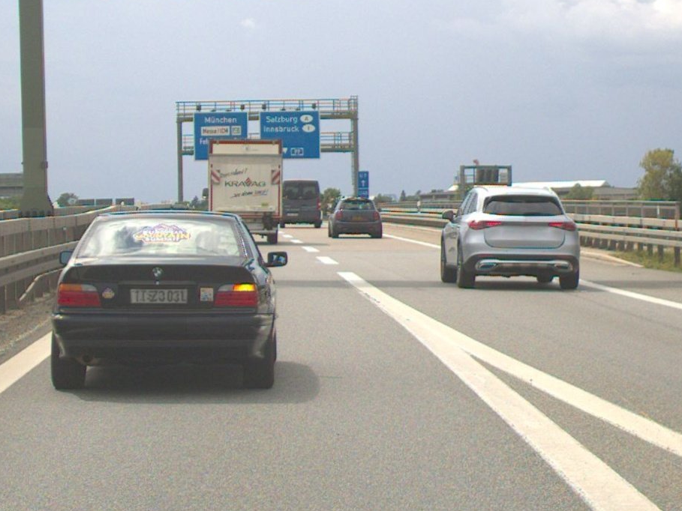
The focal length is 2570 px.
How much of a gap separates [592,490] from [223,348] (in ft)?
16.8

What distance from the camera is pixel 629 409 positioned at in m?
18.0

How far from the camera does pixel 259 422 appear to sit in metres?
16.7

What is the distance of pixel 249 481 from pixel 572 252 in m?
26.2

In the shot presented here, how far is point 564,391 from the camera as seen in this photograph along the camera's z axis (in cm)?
1946

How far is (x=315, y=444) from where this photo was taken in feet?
49.9

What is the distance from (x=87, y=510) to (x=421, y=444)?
359 cm

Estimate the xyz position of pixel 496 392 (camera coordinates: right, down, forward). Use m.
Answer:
(1.16, 1.02, 19.26)

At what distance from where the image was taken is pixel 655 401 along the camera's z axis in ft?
60.9

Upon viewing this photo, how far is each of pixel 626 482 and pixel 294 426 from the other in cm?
343

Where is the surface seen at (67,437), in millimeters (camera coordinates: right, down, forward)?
(-1662, 1097, 15601)

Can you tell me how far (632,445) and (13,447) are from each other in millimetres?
3670

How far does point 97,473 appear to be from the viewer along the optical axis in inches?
546

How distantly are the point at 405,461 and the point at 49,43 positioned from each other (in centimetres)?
3336

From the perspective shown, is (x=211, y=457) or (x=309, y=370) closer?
(x=211, y=457)

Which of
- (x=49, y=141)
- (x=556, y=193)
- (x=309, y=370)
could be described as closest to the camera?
(x=309, y=370)

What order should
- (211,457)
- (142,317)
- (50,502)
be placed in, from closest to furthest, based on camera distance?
(50,502) → (211,457) → (142,317)

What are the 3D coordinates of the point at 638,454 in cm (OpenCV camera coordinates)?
(172, 114, 1485)

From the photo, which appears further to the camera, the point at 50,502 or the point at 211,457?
the point at 211,457

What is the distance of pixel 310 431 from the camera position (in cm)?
1618

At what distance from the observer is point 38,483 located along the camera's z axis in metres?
13.3

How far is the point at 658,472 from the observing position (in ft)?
45.5

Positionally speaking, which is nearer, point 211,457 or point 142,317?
point 211,457
